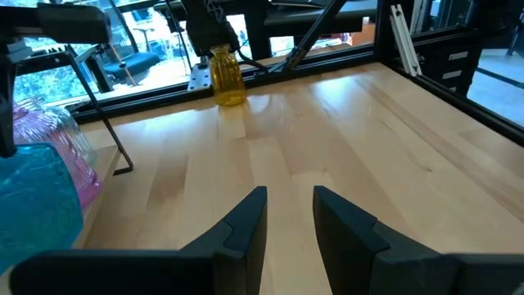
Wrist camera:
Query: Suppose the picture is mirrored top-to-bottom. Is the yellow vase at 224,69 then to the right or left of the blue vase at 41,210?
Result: right
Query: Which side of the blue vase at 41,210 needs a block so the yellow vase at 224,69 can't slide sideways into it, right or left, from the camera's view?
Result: right
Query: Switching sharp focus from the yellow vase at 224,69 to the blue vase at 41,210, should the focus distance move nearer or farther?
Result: nearer
